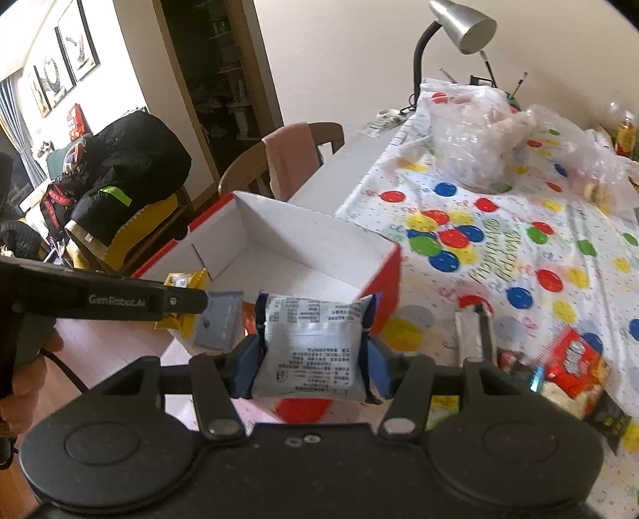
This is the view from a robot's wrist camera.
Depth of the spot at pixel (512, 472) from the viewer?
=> Approx. 3.6 centimeters
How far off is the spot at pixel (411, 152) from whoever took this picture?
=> Approx. 62.0 centimeters
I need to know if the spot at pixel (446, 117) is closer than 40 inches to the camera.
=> Yes
